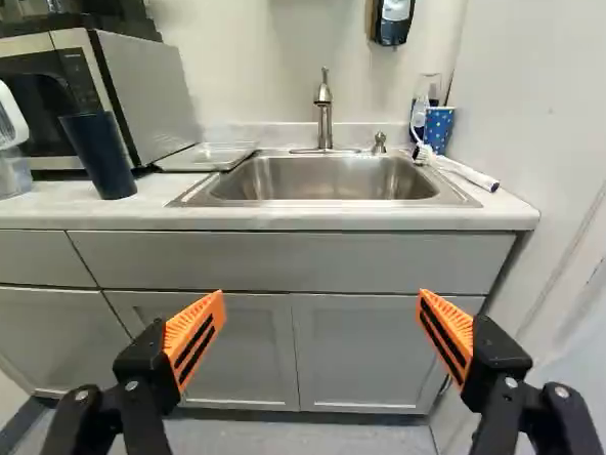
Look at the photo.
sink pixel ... x=326, y=178
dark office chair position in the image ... not visible
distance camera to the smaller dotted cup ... 76 centimetres
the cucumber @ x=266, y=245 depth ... no cucumber in view
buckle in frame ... no
